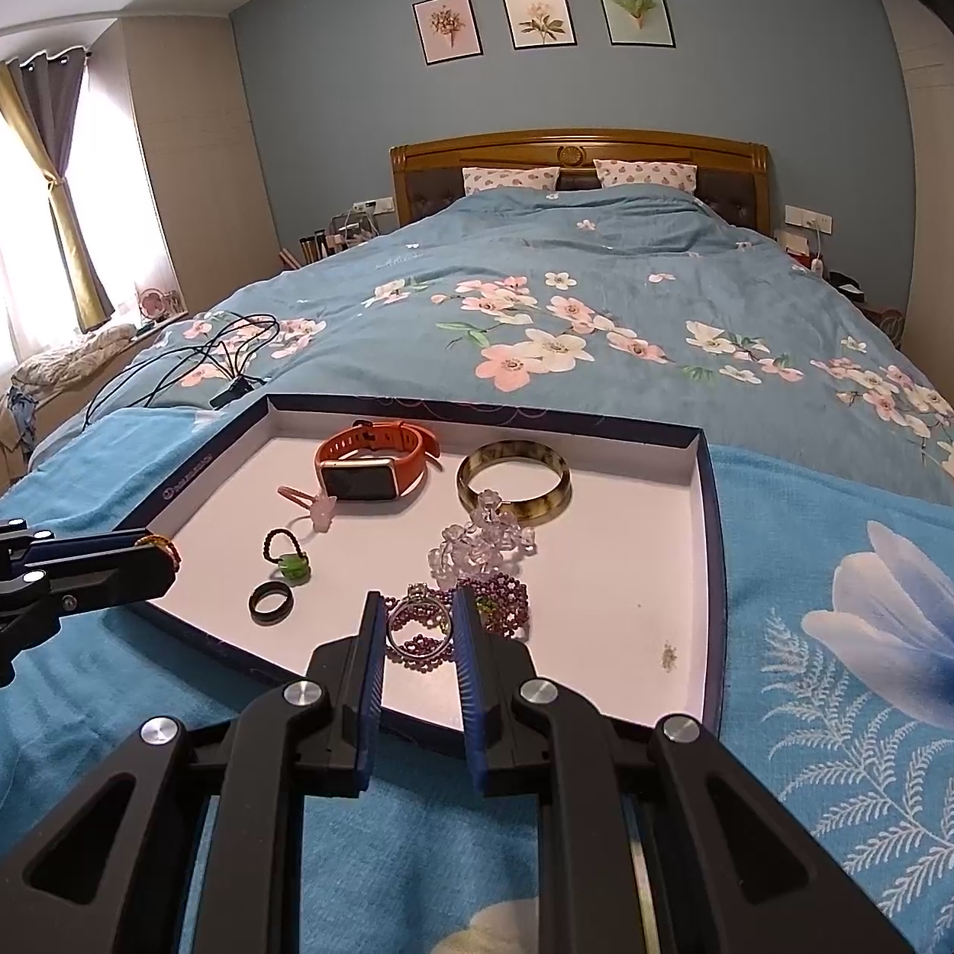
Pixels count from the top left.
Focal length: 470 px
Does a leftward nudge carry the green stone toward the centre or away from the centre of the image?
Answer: Away from the centre
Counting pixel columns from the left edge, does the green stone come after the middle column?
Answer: No
